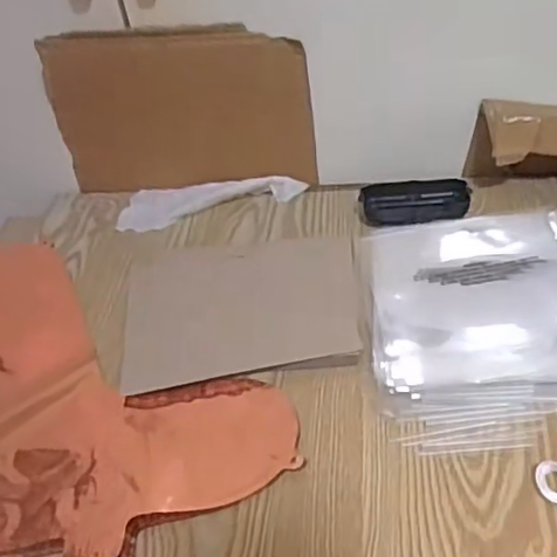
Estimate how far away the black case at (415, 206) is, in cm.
70.4
